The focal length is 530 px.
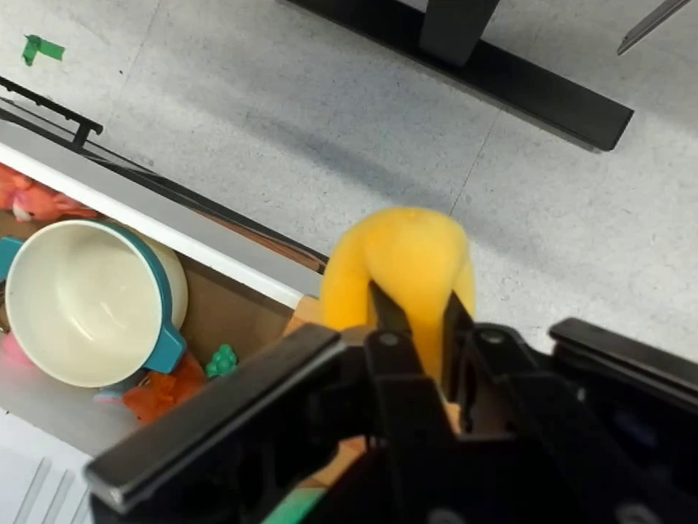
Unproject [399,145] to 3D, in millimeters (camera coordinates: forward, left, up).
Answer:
(917, -86, 199)

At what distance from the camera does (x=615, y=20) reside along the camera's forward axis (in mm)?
881

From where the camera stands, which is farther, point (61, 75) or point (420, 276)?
point (61, 75)

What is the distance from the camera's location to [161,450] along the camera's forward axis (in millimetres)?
86

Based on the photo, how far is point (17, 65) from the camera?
3.168 feet

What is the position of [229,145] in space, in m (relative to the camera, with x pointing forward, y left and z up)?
(0.946, 0.214, 0.209)

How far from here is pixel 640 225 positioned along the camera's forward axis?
894 mm

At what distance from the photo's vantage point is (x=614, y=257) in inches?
35.48

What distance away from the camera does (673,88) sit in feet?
2.88

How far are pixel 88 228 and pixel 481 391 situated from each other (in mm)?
358

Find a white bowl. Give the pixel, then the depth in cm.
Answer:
[83, 303], 43.8 cm

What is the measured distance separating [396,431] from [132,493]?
0.04 metres

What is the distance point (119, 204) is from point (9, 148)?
0.11 meters

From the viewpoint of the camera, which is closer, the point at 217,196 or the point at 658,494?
the point at 658,494

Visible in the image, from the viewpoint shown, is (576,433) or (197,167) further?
(197,167)

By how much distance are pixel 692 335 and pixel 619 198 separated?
0.26 m

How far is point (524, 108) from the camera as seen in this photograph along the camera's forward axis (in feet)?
2.85

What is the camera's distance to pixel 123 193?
1.328 feet
